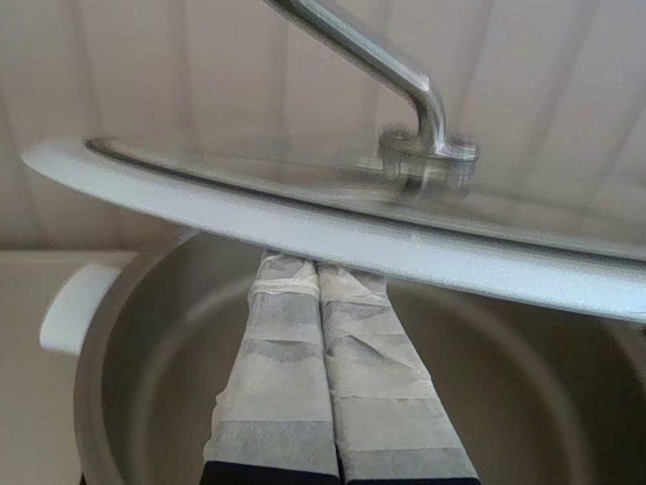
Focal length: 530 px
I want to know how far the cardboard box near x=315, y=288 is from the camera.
I can't tell, because I don't see any cardboard box.
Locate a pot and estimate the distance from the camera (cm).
x=137, y=390, 33.0 centimetres
